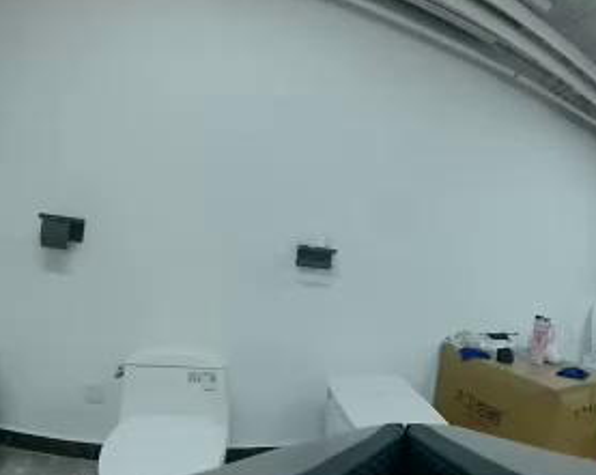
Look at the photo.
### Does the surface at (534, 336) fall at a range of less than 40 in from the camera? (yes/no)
No

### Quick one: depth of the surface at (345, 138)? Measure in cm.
161

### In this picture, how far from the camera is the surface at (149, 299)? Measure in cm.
144

